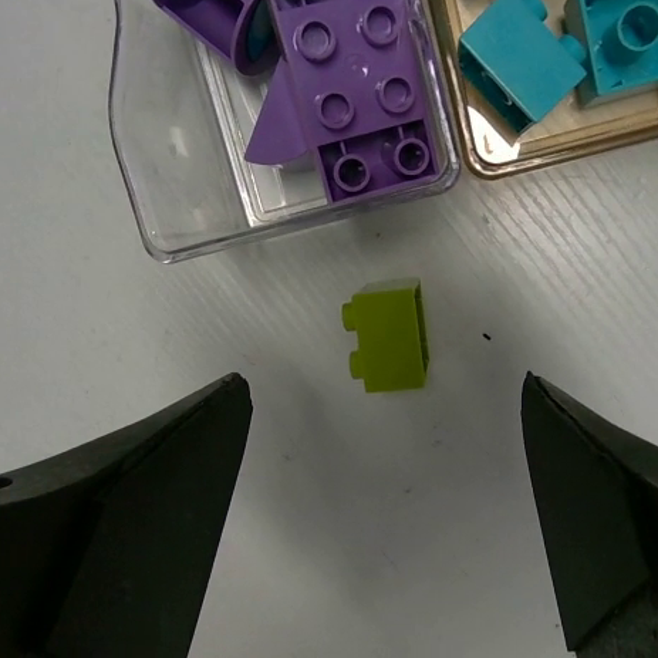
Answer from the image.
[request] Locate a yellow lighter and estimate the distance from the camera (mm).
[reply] yellow lighter not found
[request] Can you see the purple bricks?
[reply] yes
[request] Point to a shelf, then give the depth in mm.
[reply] not in the image
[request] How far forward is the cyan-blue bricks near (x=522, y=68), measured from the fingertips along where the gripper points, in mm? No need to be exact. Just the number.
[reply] 68
